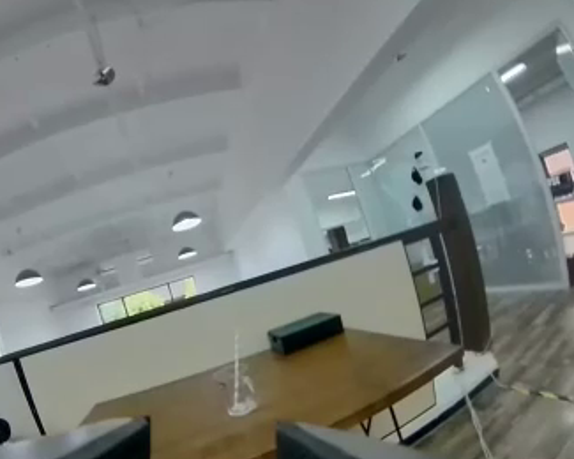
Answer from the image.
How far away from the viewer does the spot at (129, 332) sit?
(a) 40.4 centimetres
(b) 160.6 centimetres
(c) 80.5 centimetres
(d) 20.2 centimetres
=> (c)
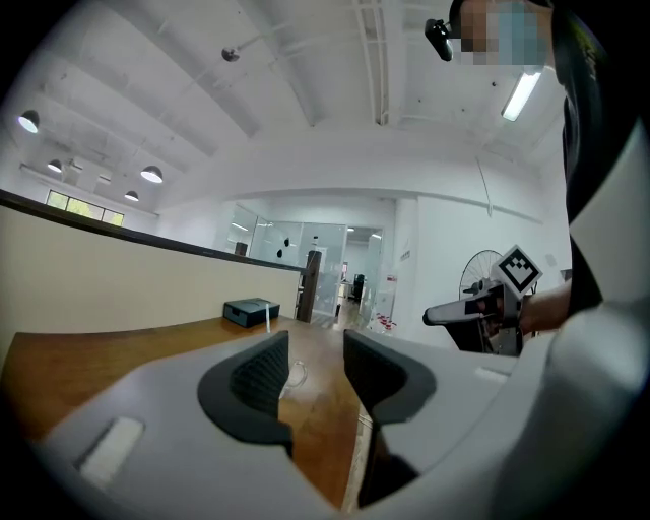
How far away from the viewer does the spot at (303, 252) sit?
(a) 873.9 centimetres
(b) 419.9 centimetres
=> (b)
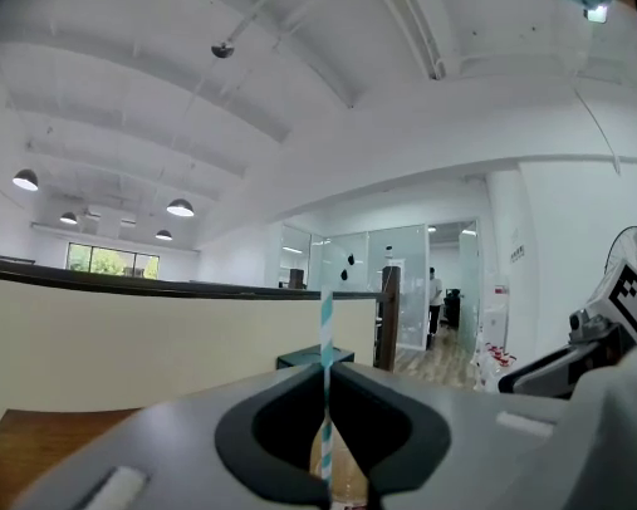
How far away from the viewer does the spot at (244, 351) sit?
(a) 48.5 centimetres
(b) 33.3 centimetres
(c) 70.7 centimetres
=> (a)
